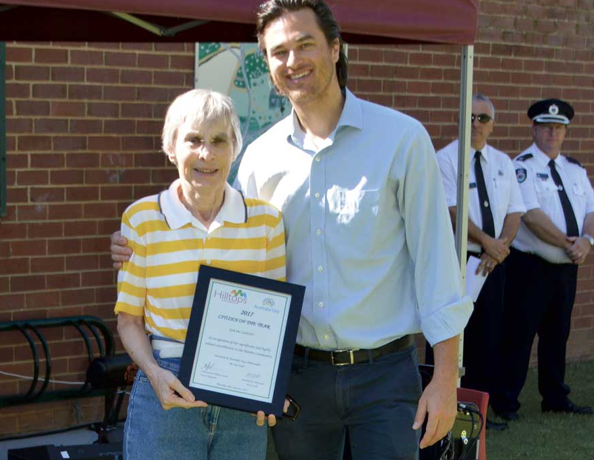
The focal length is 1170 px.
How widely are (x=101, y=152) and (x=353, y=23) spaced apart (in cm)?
321

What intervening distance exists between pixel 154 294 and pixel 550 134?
5.04 meters

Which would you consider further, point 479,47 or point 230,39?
point 479,47

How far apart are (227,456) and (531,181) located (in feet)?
15.9

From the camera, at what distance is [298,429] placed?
320 cm

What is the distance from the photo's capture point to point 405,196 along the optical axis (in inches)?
122

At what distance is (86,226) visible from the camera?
713 centimetres

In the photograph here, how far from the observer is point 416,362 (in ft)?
10.8

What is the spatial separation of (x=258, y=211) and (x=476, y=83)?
623cm

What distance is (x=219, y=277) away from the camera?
2.98m

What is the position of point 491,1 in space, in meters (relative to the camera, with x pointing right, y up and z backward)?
(1.51, 1.78, -9.12)

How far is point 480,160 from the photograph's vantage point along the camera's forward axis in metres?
7.28

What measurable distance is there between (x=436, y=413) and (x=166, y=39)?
302 centimetres

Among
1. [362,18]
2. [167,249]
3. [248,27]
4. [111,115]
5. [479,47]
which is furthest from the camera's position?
[479,47]

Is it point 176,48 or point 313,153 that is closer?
point 313,153

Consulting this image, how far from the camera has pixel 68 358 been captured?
23.3 ft

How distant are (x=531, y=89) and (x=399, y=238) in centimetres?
660

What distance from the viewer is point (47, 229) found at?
6.98 meters

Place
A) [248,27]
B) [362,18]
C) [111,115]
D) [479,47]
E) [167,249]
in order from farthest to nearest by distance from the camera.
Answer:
[479,47] > [111,115] > [248,27] > [362,18] > [167,249]

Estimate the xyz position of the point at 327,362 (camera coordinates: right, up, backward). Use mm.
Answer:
(83, -360, -3177)

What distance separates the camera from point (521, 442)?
693 centimetres

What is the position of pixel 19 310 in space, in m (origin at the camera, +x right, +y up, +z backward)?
(-1.63, -0.47, -6.90)
